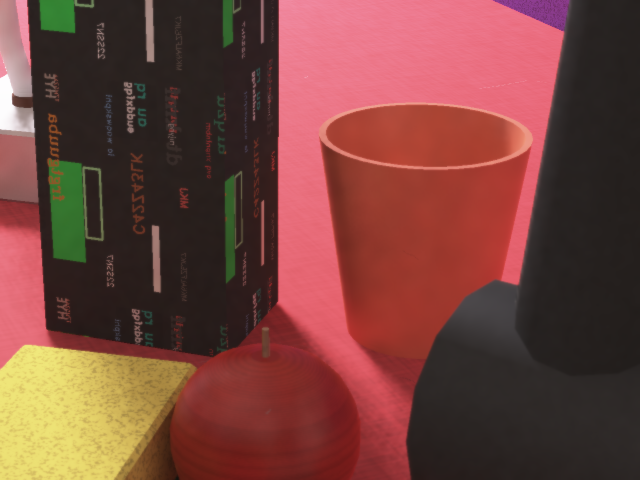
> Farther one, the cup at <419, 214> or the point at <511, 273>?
the point at <511, 273>
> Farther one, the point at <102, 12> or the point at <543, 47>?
the point at <543, 47>
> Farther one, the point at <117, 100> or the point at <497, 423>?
the point at <117, 100>
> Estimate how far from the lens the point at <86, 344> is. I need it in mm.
691 mm
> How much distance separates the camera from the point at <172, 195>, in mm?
658 mm
